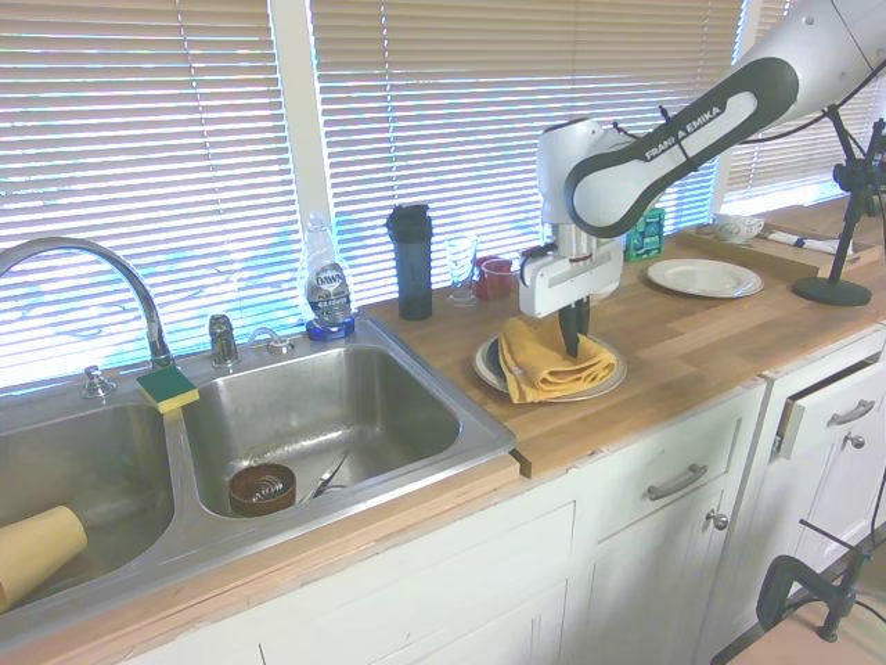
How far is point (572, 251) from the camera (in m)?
0.776
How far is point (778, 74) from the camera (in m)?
0.529
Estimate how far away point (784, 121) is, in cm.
56.4
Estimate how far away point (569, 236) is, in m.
0.767
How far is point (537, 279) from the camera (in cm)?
76.7
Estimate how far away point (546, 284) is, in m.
0.779
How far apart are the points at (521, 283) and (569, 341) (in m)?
0.153
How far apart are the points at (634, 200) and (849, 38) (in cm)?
23.2
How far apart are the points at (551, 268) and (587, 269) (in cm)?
8.1
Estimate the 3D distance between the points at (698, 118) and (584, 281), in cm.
30.3
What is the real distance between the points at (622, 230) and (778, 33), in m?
0.237
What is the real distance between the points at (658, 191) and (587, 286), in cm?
24.0
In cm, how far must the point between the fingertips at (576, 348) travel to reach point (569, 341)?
2.0
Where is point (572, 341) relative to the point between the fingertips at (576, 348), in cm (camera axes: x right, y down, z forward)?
-1.0, -1.1, -1.5
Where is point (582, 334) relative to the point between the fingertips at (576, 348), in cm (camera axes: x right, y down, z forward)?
0.4, -2.2, -1.8
